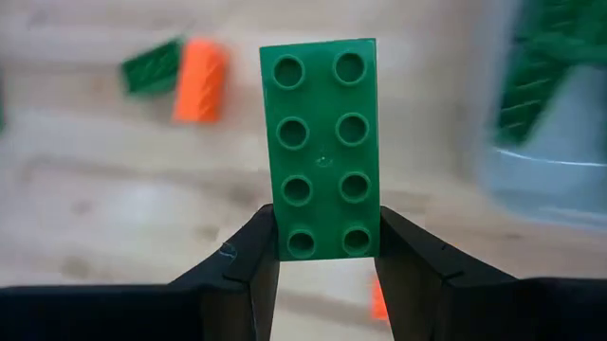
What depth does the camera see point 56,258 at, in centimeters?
33.2 centimeters
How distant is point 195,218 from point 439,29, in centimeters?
26.1 centimeters
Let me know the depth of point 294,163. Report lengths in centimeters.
8.6 centimeters
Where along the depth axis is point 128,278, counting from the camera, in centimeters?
31.2 centimeters
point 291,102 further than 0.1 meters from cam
no
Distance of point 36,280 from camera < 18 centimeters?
no
